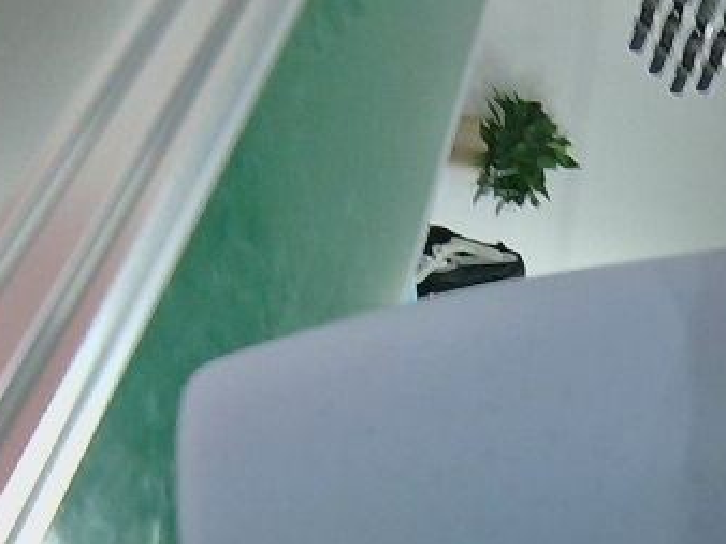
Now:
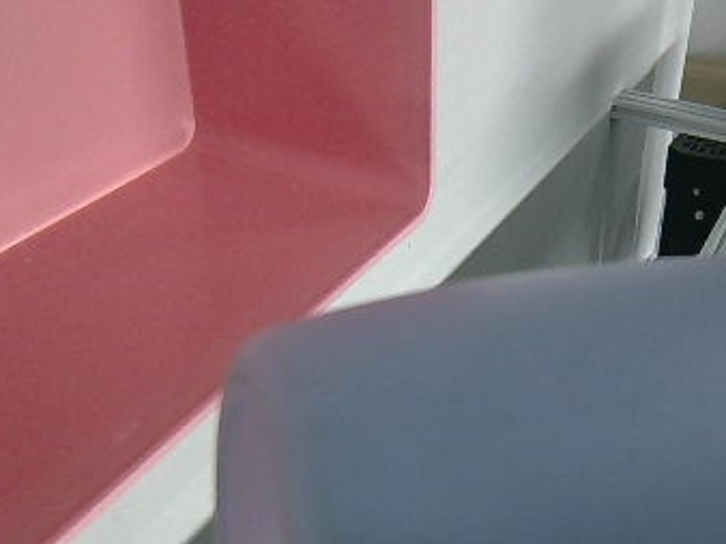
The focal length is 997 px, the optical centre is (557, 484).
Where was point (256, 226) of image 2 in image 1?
out of view
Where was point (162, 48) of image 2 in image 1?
out of view
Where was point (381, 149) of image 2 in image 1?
out of view
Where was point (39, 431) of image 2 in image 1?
out of view
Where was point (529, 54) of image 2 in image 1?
out of view
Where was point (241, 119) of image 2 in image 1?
out of view
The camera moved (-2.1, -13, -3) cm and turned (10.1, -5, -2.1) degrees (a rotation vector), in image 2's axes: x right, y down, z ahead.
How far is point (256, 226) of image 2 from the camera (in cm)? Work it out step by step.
Same point in image 1: out of view, so can't triangulate
Depth ≈ 39.5 cm
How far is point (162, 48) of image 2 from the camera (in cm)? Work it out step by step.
Same point in image 1: out of view, so can't triangulate
Depth ≈ 37.7 cm
